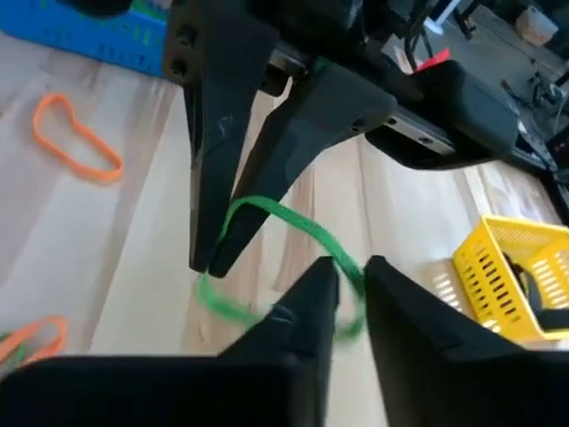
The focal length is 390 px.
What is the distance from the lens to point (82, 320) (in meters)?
0.210

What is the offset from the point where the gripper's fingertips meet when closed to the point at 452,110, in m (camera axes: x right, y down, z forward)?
(0.039, -0.054, 0.024)

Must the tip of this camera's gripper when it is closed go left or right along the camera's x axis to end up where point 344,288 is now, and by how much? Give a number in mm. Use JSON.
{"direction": "right", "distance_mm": 25}

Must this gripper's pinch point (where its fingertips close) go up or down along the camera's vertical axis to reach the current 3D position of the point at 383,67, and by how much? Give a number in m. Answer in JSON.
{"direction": "up", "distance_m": 0.071}

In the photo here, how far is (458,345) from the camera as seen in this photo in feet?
0.192

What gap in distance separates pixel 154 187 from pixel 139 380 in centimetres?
25.1

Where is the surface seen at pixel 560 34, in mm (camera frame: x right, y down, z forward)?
(3043, -1974, 3951)

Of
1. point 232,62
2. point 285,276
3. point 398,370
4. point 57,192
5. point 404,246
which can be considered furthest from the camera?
point 404,246

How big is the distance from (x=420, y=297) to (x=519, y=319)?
0.880ft

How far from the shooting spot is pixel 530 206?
503 millimetres

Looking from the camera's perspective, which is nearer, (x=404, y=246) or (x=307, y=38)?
(x=307, y=38)

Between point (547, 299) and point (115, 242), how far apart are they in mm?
417

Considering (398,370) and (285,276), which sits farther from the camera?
(285,276)

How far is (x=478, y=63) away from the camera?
128.29 inches

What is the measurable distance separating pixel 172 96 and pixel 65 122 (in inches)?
3.42

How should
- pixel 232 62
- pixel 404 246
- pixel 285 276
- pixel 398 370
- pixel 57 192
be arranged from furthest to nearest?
pixel 404 246, pixel 285 276, pixel 57 192, pixel 232 62, pixel 398 370

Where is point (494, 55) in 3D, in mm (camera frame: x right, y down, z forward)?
(2105, -1585, 3655)

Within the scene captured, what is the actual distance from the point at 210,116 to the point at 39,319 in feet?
0.502

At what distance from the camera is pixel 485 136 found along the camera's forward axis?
135 millimetres

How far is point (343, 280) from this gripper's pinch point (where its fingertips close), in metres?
0.192

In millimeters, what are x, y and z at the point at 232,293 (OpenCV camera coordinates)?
(-32, 51, 253)

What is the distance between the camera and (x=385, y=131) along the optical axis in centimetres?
18.2

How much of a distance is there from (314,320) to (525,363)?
0.120 feet

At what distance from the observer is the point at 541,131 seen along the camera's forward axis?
122.48 inches

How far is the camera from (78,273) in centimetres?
22.2

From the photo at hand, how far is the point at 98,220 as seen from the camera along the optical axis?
0.244 metres

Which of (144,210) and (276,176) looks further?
(144,210)
